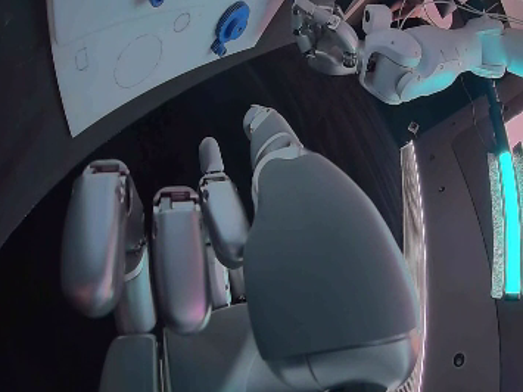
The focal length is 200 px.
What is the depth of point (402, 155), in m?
2.439
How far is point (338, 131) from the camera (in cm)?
137.0
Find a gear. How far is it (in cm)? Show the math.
Location: (230, 19)
Endpoints: (214, 51), (246, 3)
Apparent span = sqrt((246 - 214)^2 + (51 - 3)^2) = 58 px
Physical span: about 7.7 cm
Depth = focal length * physical span / apparent span = 200 * 7.7 / 58 = 26.6 cm
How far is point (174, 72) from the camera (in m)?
0.256
